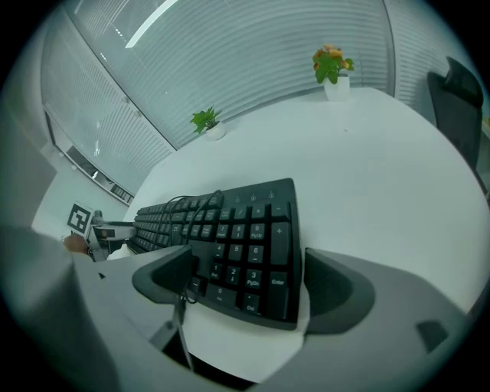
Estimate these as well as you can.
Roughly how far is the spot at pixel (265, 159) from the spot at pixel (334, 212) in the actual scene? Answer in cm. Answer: Roughly 12.5 cm.
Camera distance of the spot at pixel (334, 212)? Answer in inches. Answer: Roughly 4.0 in.
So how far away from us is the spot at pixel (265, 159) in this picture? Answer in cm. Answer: Roughly 18.3 cm.
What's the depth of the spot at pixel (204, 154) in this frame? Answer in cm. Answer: Roughly 30.5 cm.
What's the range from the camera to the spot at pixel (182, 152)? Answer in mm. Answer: Roughly 439 mm.
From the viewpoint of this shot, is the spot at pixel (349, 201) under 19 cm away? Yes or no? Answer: Yes.
